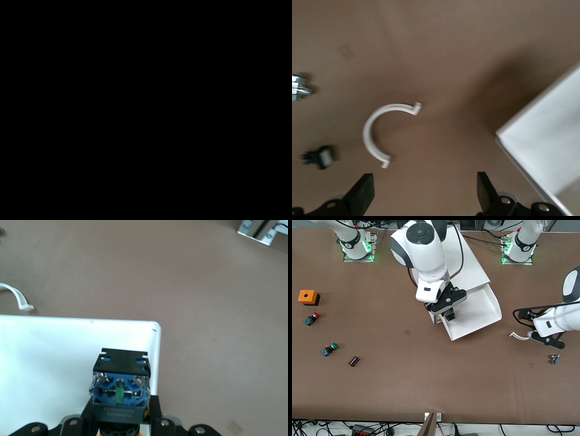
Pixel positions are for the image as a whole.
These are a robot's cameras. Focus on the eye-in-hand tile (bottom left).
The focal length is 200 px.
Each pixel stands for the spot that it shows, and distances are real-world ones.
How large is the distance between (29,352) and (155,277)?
1.108 ft

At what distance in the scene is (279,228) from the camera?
1.643ft

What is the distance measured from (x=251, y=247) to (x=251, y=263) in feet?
0.143

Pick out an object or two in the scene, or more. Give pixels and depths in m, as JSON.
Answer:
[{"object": "drawer", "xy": [27, 378], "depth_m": 0.307}, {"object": "button", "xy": [120, 391], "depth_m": 0.123}]

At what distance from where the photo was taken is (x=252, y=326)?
1.550 ft

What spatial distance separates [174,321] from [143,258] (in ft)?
0.602

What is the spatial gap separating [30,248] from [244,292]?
586mm

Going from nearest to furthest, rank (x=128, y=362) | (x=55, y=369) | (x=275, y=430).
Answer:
1. (x=128, y=362)
2. (x=55, y=369)
3. (x=275, y=430)

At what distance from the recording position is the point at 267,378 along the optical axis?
0.451 meters

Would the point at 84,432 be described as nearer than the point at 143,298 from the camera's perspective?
Yes

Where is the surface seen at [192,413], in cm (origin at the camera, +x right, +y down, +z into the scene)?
(11.0, 19.4, 45.7)

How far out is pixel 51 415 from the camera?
30.1 cm

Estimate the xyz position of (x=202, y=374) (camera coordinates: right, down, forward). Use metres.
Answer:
(0.134, 0.107, 0.468)

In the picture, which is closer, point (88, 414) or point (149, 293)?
point (88, 414)

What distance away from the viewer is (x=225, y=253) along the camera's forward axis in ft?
1.663

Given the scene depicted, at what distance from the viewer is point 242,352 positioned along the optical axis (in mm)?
466

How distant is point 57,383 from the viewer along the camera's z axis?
30.5cm

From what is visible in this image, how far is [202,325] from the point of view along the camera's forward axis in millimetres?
486
